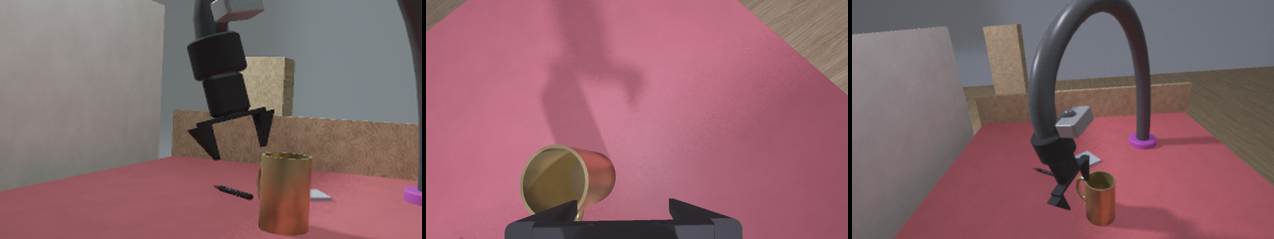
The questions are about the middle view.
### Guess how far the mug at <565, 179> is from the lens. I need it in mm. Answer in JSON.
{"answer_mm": 249}

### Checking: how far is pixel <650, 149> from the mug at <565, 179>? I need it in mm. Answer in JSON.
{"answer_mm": 116}

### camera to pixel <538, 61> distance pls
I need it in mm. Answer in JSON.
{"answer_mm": 316}

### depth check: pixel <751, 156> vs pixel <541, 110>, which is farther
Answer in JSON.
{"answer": "pixel <541, 110>"}

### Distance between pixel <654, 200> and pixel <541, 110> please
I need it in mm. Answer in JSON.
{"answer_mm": 209}

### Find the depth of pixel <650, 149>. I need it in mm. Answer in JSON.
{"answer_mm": 260}

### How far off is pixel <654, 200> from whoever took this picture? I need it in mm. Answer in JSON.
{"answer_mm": 245}

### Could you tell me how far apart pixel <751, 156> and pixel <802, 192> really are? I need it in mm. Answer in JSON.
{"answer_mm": 60}

